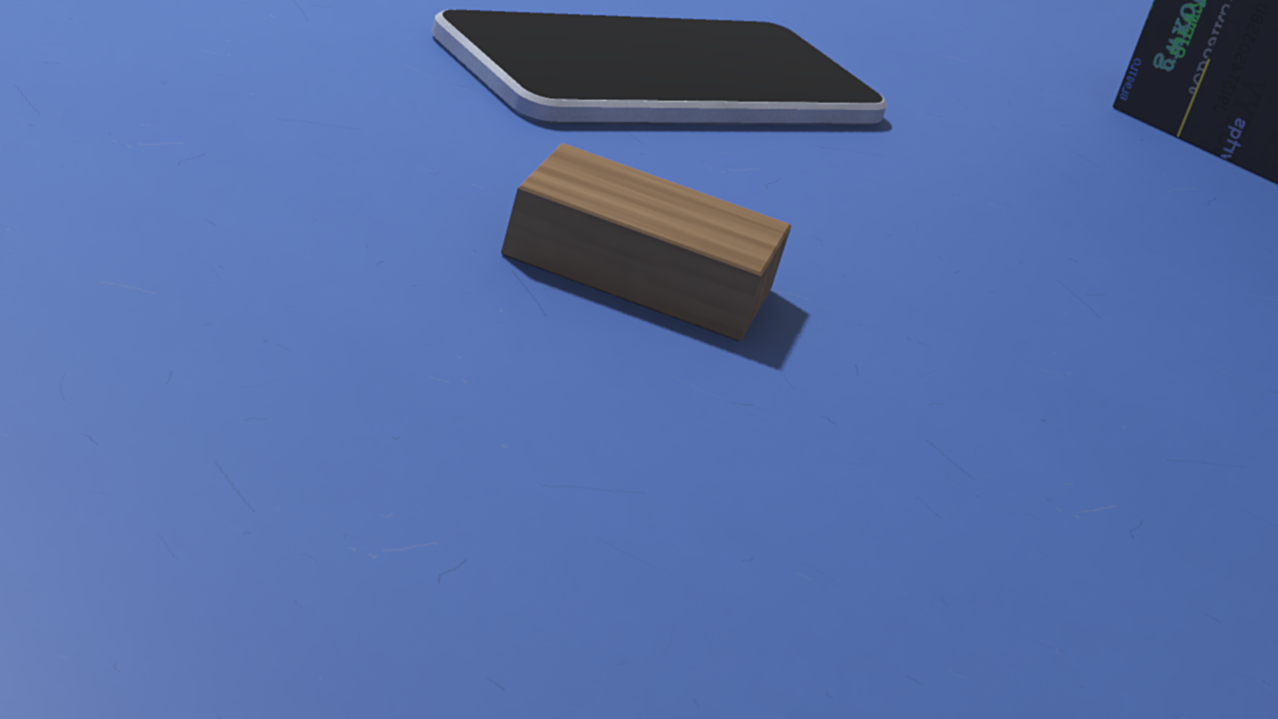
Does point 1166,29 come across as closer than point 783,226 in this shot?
No

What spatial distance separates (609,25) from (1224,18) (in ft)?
0.76

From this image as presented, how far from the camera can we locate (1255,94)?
2.613 feet

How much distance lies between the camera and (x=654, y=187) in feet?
1.94

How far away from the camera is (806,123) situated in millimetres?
723

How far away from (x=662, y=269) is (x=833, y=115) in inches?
7.16

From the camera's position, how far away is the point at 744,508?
1.619 ft

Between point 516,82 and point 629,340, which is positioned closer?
point 629,340

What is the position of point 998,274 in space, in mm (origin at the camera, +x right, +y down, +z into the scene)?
(108, -26, 655)

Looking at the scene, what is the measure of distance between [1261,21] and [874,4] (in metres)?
0.15

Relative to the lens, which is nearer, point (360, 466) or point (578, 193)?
point (360, 466)

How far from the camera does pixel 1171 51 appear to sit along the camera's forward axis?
2.659ft

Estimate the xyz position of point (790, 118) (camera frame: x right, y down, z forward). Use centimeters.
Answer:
(5.0, -7.9, 71.7)

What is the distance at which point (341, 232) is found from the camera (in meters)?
0.56

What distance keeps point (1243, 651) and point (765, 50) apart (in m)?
0.33

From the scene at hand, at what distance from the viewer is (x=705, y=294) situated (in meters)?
0.56

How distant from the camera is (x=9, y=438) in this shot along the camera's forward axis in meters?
0.44
